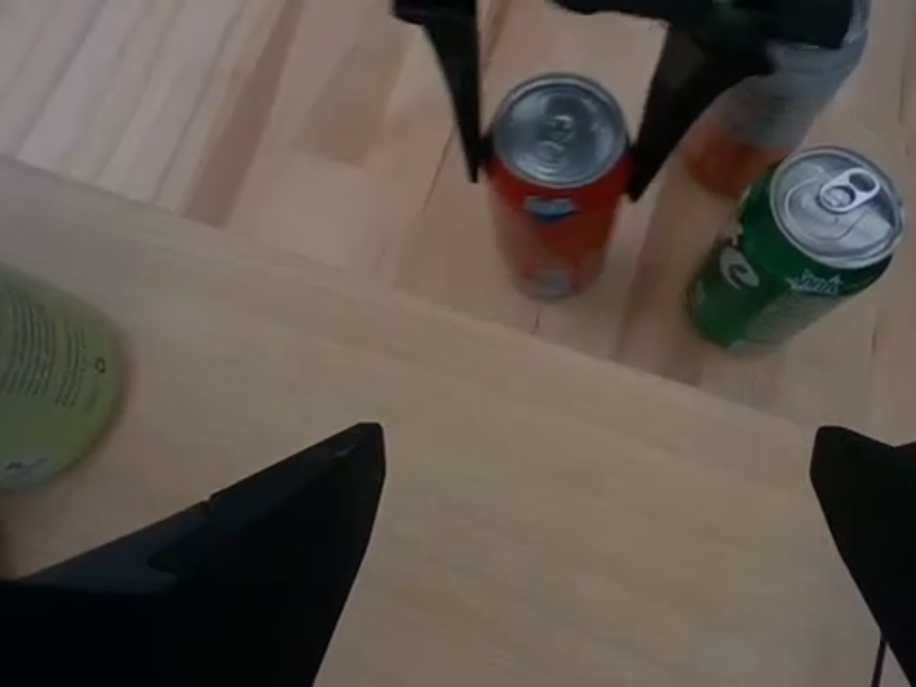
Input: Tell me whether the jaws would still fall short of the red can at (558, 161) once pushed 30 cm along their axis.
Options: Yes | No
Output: No
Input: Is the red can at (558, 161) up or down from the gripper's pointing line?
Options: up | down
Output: up
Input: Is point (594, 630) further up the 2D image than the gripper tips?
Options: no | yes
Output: no
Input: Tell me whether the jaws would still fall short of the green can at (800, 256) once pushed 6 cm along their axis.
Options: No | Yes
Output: Yes
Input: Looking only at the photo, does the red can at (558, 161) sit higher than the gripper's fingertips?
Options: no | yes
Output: yes
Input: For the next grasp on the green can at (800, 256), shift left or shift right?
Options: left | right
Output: right
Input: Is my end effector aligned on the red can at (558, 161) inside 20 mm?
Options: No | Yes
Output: No
